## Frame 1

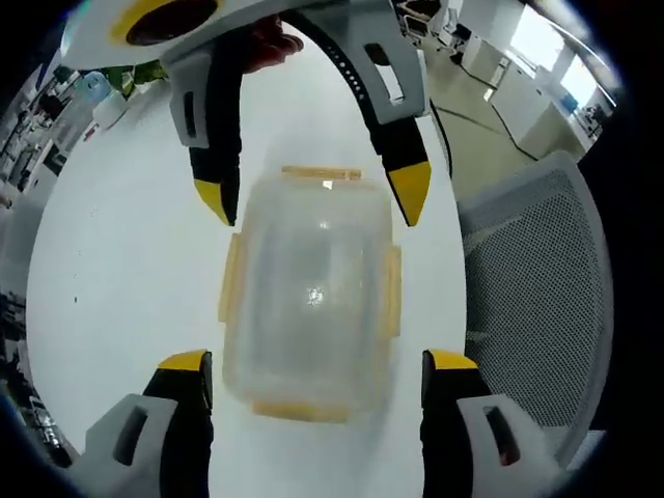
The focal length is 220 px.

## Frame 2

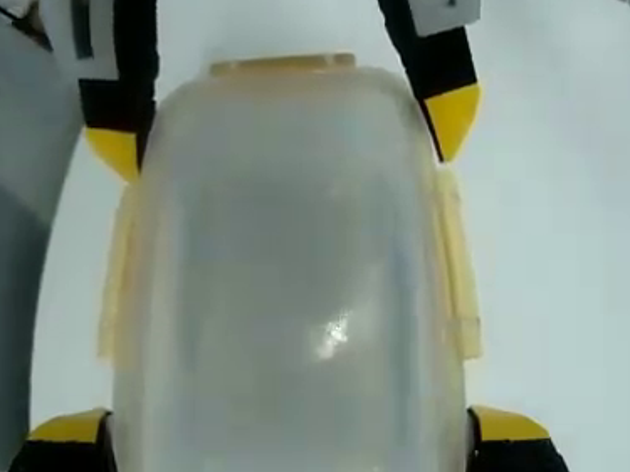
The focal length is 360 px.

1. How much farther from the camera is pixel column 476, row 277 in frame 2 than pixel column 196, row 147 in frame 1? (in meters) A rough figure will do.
0.07 m
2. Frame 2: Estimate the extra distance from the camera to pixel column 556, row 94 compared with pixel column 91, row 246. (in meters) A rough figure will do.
around 0.04 m
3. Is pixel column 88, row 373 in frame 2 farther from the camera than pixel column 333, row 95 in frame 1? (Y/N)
N
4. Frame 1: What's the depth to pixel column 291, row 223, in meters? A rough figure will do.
around 0.23 m
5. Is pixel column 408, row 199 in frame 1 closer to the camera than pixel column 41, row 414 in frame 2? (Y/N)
Y
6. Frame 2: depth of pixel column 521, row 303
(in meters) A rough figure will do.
around 0.17 m
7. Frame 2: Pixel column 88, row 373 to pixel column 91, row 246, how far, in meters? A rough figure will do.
around 0.08 m
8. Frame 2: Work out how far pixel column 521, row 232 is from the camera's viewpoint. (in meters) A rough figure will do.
around 0.19 m
